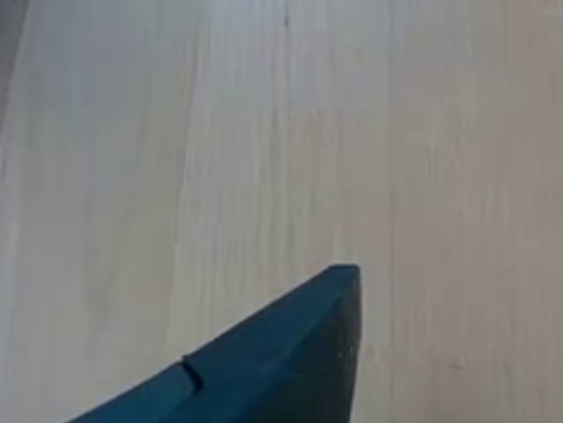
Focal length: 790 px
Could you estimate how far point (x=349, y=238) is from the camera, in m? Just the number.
0.162
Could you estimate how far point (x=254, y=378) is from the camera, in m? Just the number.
0.074
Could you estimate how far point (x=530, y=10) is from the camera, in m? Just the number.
0.166
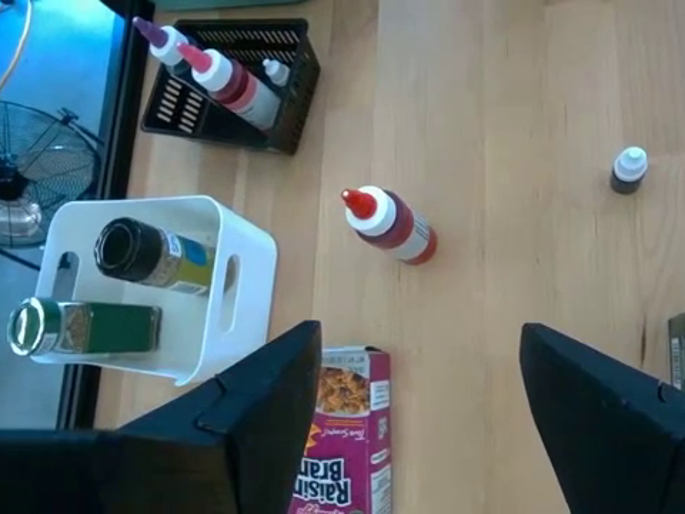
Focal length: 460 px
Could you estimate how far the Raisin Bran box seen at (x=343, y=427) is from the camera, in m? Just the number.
0.308
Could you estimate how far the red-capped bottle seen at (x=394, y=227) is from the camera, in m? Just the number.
0.278
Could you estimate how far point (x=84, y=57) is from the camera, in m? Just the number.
2.126
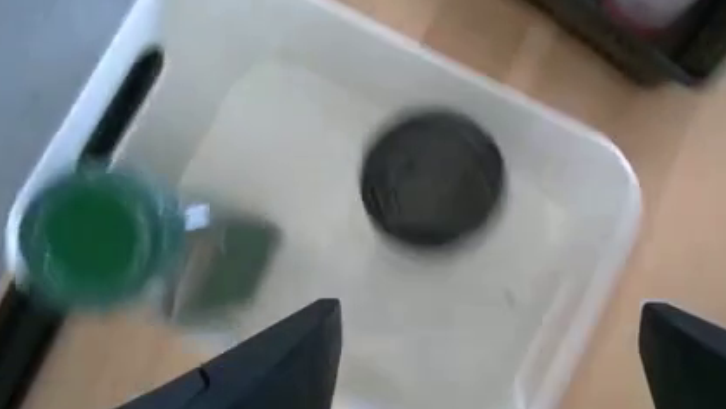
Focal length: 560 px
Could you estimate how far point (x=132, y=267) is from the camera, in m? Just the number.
0.171
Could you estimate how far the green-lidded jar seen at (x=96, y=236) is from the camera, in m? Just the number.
0.172
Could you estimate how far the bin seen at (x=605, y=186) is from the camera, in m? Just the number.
0.203
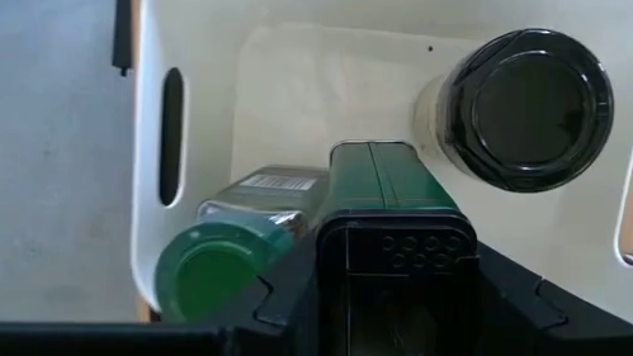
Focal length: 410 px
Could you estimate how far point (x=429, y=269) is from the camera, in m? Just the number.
0.076
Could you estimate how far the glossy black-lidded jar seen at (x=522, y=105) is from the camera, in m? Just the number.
0.103
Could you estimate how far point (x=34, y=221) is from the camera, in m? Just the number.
1.247
